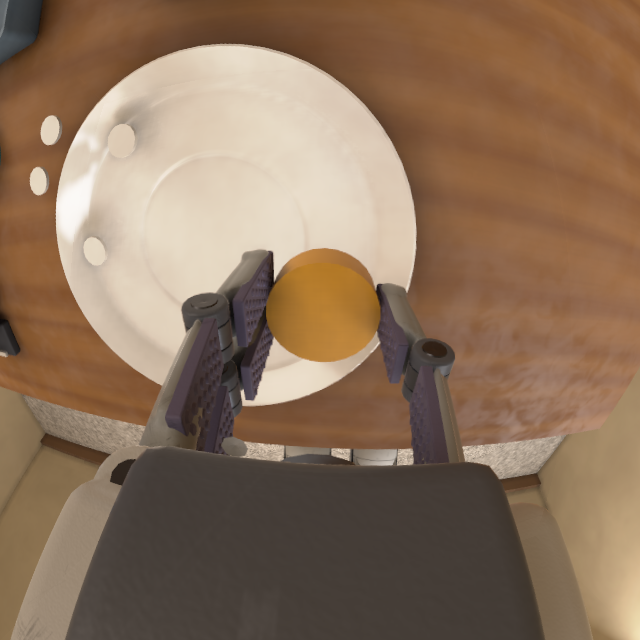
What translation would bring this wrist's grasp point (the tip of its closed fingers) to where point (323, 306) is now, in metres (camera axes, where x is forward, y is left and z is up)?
(-0.002, 0.000, 0.004)

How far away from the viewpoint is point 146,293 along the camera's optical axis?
23.0 cm

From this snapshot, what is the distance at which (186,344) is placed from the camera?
2.97 inches

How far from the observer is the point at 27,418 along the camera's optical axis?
1.616 meters

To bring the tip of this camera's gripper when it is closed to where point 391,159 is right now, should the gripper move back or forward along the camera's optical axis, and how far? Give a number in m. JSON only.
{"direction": "forward", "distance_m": 0.023}

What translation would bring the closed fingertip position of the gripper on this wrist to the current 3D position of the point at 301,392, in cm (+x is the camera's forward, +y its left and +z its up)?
(11.1, 1.6, -5.8)

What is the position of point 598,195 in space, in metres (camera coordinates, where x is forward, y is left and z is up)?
(0.178, -0.230, 0.103)

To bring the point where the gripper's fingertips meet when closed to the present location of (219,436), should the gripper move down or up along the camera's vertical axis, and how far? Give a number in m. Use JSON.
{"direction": "down", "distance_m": 0.035}

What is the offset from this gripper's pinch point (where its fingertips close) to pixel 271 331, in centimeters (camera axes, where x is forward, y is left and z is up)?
(0.5, 2.3, -0.6)

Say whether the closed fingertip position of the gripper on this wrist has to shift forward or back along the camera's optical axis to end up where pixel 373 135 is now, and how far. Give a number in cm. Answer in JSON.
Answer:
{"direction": "forward", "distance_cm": 1.8}

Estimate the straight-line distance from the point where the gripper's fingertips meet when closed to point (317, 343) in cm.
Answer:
1.4

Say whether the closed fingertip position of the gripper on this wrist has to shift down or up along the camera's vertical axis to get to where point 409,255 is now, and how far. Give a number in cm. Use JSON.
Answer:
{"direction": "up", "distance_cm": 3.7}

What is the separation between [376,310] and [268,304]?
0.146 ft

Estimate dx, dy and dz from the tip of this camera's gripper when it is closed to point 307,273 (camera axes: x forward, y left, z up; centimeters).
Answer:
(-1.0, 0.6, 1.7)

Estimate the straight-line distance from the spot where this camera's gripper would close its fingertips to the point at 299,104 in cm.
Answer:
12.6

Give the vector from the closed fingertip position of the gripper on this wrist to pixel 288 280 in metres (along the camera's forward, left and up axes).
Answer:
(-0.008, 0.014, 0.014)

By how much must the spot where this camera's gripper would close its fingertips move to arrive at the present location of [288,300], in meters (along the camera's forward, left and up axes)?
(-0.003, 0.014, 0.007)

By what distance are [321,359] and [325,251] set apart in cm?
4.8

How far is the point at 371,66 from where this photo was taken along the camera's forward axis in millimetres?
154

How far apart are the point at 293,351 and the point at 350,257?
49mm
